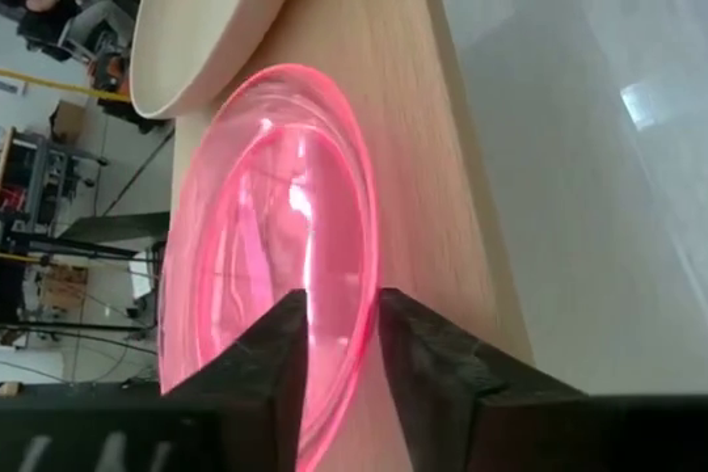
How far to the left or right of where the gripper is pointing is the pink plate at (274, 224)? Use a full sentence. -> The left-right offset of the pink plate at (274, 224) with respect to the end effector is 23 mm to the left.
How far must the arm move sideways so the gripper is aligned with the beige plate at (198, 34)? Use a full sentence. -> The TCP must translate sideways to align with the beige plate at (198, 34), by 81 mm to the left.
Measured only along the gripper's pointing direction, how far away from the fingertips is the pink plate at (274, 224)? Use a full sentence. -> Looking down the gripper's axis, the fingertips are behind the pink plate at (274, 224) by 56 mm.
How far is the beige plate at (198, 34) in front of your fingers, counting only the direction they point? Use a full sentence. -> The fingertips would draw even with the beige plate at (198, 34) after a forward move of 203 mm.
